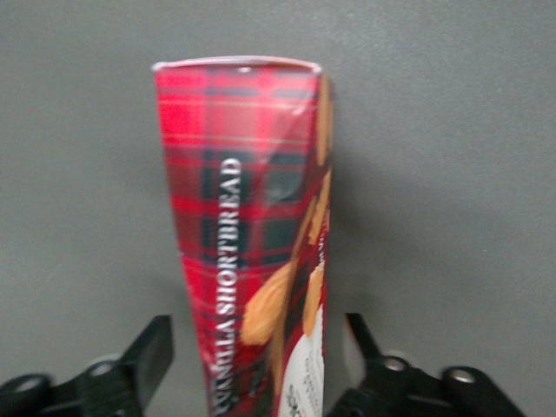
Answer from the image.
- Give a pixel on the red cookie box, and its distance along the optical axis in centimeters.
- (244,190), 9.2 centimetres
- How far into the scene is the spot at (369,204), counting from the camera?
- about 19.1 centimetres
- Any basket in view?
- nope
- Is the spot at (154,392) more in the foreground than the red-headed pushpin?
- not visible
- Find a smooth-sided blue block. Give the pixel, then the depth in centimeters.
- not in the image
